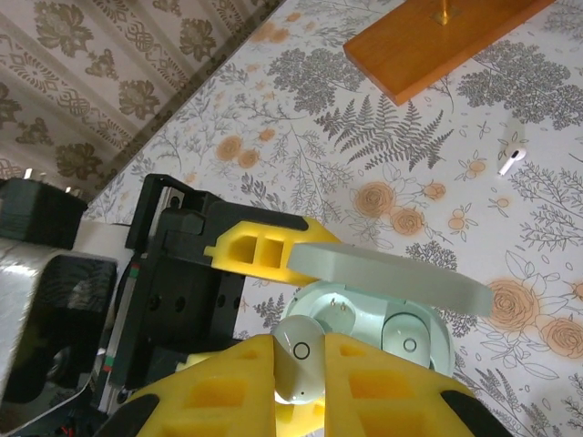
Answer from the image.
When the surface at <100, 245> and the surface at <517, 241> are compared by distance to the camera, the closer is the surface at <100, 245>.
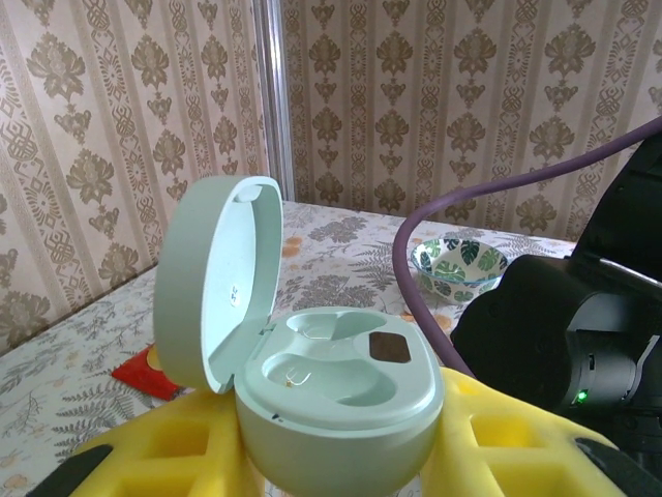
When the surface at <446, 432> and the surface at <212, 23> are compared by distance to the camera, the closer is the surface at <446, 432>.
